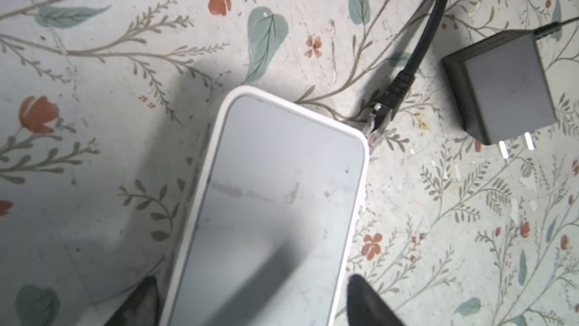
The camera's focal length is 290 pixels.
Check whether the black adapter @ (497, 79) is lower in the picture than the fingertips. No
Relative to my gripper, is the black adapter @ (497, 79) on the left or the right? Right
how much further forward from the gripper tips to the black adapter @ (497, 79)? Roughly 8.8 centimetres
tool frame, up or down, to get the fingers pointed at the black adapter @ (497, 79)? Up
